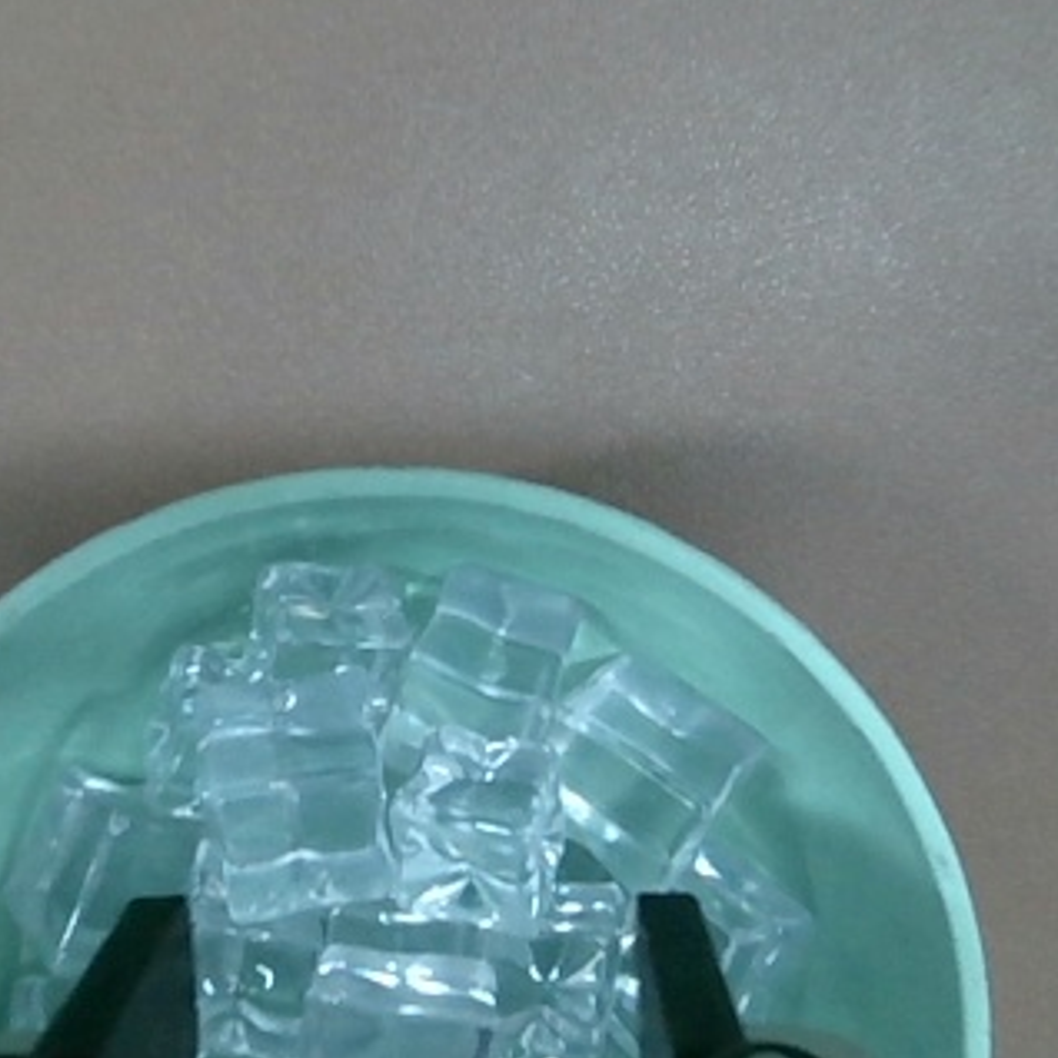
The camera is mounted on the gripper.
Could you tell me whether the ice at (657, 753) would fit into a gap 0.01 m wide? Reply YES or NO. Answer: NO.
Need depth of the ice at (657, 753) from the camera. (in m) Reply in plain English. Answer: From the look of it, the ice at (657, 753) is 0.166 m from the camera.
